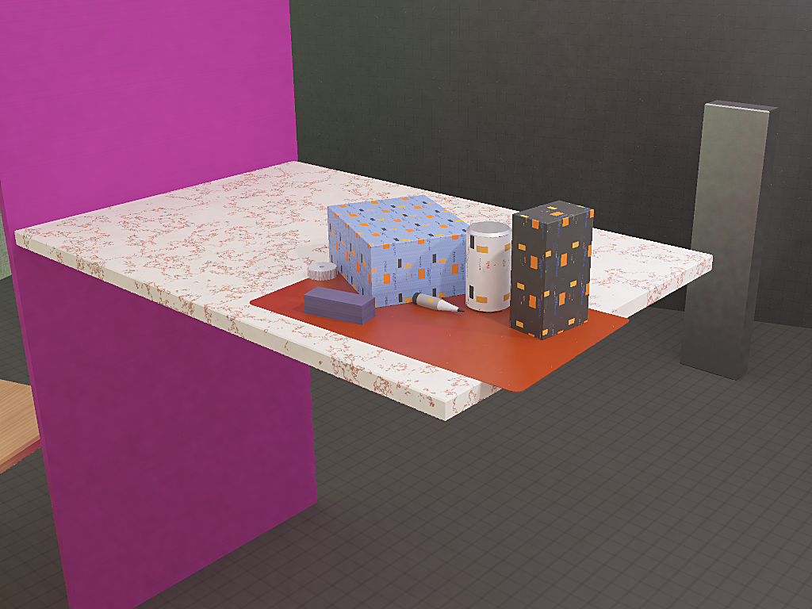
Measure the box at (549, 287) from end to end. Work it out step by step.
Physical size ≈ 18.6 cm
Opposite edges: (548, 337), (553, 202)
Apparent size = √((553 − 548)² + (337 − 202)²) = 135 px
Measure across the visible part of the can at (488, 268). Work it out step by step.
Physical size ≈ 13.2 cm
Opposite edges: (488, 312), (489, 221)
Apparent size = √((489 − 488)² + (312 − 221)²) = 91 px
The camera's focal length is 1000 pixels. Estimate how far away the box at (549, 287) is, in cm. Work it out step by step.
Depth = focal length × physical size / apparent size = 1000 × 18.6 / 135 = 137.8 cm
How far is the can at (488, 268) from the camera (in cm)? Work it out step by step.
Depth = focal length × physical size / apparent size = 1000 × 13.2 / 91 = 145.1 cm
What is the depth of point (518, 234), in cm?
134.0
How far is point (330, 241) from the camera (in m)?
1.643
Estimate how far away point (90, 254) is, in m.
1.723
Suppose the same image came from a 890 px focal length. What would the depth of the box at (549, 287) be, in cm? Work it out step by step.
Depth = focal length × physical size / apparent size = 890 × 18.6 / 135 = 122.6 cm
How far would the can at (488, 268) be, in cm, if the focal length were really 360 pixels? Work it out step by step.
Depth = focal length × physical size / apparent size = 360 × 13.2 / 91 = 52.2 cm
